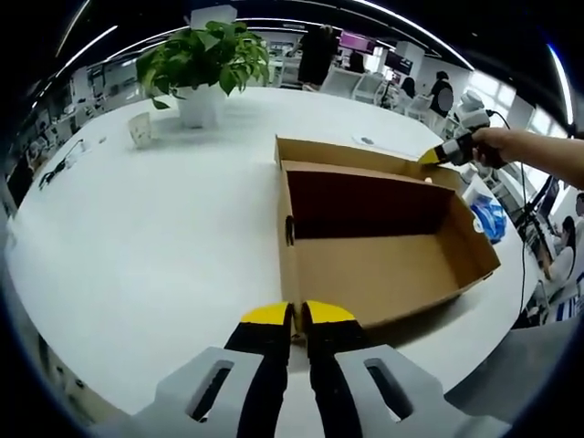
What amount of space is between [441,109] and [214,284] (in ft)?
11.972

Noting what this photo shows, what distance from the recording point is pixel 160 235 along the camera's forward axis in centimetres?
21.6

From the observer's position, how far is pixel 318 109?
0.648 m

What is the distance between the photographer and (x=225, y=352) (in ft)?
0.192

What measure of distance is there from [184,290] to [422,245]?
343 millimetres

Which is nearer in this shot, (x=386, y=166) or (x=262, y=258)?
(x=262, y=258)

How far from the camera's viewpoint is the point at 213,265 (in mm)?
205

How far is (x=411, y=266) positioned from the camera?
0.226m

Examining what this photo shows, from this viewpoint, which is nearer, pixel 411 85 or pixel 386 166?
pixel 386 166

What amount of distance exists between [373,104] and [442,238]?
113.58 inches

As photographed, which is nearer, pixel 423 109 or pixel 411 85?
pixel 411 85

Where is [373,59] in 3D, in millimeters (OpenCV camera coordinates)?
(2108, -4404, 3764)

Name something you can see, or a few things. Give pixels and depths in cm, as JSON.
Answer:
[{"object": "white counter", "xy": [136, 238], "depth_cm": 20.4}, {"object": "cardboard shoe box", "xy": [384, 265], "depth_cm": 22.3}]

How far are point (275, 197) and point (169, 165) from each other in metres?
0.238

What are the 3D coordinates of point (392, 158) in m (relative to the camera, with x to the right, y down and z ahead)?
(0.200, -0.124, 0.361)

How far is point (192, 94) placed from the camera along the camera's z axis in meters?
0.343

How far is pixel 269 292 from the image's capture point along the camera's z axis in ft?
0.646

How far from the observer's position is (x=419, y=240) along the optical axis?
0.272 meters
